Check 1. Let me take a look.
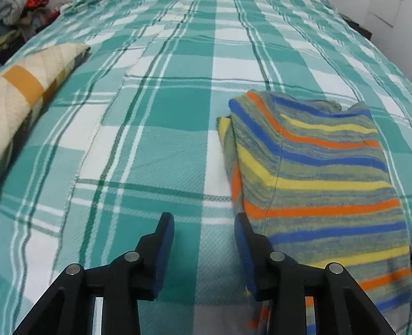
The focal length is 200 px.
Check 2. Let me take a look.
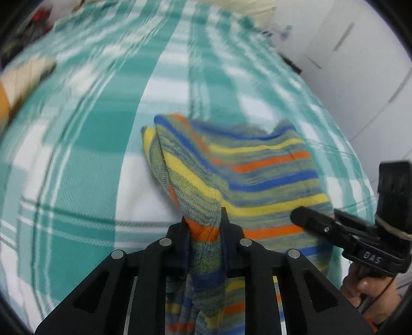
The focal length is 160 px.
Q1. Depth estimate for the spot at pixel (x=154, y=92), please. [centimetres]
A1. ~22.2 cm.

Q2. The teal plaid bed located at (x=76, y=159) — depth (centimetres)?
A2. ~13.1 cm.

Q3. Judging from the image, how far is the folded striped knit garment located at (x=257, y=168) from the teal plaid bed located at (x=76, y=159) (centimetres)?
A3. ~21.0 cm.

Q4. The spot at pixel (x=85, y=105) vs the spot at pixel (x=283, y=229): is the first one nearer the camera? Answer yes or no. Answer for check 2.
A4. No.

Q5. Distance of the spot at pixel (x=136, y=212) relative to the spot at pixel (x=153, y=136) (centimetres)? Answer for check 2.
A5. ~7.9 cm.

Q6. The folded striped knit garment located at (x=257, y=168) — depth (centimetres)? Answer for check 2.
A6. ~18.7 cm.

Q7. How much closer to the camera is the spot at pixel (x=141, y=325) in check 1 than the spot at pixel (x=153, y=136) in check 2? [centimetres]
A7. 5.1 cm.

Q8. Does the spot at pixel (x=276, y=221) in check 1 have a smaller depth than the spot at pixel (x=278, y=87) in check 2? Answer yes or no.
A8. Yes.

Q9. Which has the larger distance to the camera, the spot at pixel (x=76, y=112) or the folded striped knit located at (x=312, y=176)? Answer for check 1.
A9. The spot at pixel (x=76, y=112).

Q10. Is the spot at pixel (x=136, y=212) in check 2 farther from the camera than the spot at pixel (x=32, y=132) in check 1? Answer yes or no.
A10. No.

